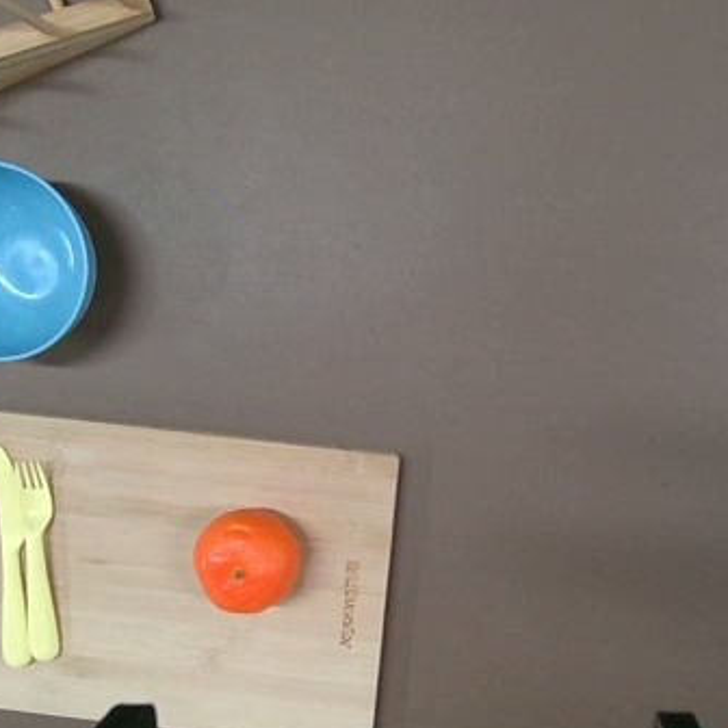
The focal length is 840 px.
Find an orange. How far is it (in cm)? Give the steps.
Position in the image: (248, 551)
Opposite edges: (201, 579), (299, 539)
Size in pixels = sqrt((299 - 201)^2 + (579 - 539)^2) = 106 px
Real size: about 7.3 cm
Depth = focal length * real size / size in pixels = 840 * 7.3 / 106 = 57.8 cm
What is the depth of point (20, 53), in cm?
57.2
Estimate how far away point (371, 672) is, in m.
0.654
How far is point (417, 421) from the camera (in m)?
0.636
